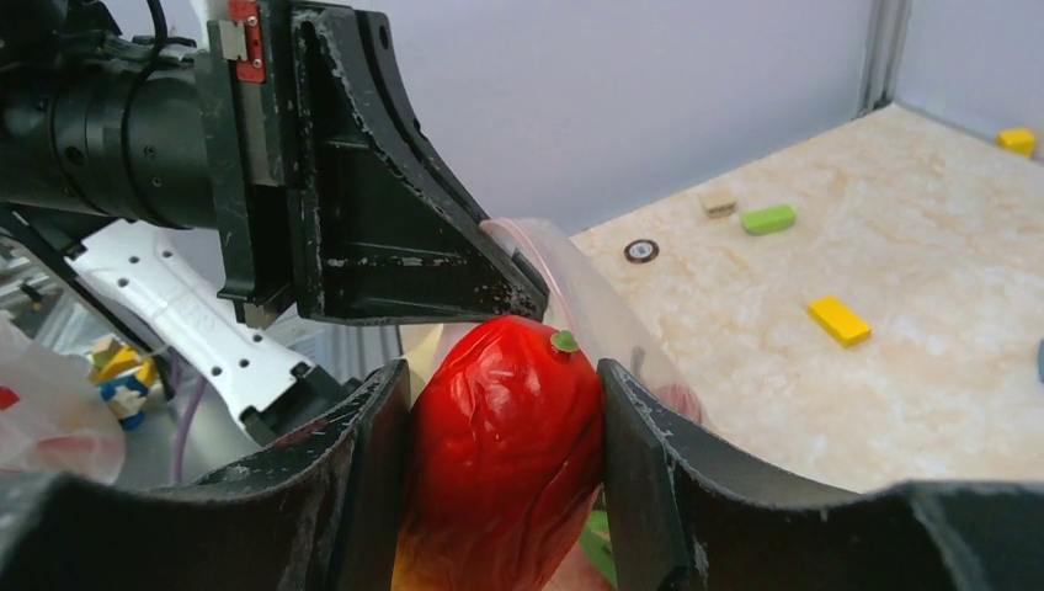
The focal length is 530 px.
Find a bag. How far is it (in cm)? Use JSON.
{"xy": [59, 425], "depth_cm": 53.9}
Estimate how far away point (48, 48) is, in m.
0.167
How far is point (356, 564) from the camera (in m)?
0.090
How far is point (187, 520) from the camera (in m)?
0.044
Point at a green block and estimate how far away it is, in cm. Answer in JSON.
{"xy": [766, 221], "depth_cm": 58.1}
